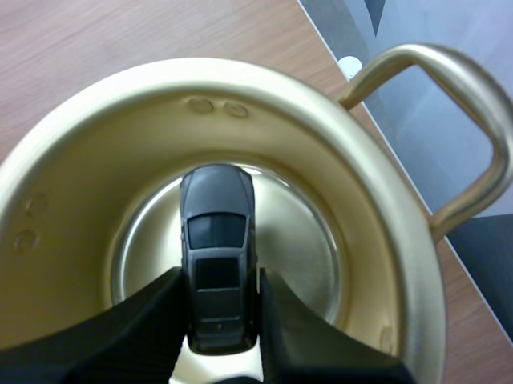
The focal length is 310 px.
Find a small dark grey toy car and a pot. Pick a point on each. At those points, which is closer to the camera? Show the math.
Small dark grey toy car: pixel (217, 254), depth ≈ 10.4 cm
Pot: pixel (88, 192), depth ≈ 14.0 cm
Comparison: 10.4 < 14.0
Closer to the camera: small dark grey toy car
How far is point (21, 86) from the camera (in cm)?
20.9
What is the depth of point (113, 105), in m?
0.11
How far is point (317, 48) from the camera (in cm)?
17.7
